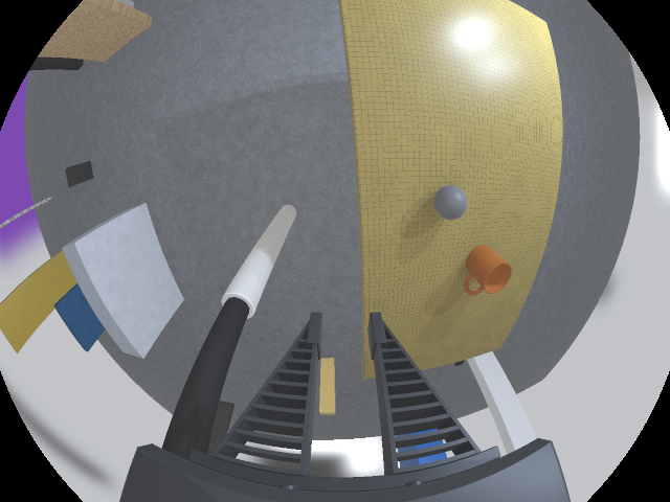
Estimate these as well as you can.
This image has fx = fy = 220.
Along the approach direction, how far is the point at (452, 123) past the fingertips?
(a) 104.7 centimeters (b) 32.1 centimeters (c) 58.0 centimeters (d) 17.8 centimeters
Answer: (b)
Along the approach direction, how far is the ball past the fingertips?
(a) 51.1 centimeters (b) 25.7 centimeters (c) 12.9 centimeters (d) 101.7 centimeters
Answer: (b)
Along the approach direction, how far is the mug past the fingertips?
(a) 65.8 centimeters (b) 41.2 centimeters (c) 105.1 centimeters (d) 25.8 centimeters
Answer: (d)
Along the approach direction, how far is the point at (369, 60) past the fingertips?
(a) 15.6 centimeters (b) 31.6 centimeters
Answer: (b)
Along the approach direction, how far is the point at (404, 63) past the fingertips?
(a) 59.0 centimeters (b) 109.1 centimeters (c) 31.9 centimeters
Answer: (c)
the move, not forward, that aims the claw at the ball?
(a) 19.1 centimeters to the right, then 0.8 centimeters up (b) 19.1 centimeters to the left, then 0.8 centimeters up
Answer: (a)
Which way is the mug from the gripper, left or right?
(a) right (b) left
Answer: (a)
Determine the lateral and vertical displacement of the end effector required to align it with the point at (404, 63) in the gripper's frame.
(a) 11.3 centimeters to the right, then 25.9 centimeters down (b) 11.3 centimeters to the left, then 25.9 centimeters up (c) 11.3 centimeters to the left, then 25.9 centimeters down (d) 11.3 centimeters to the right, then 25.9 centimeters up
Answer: (d)
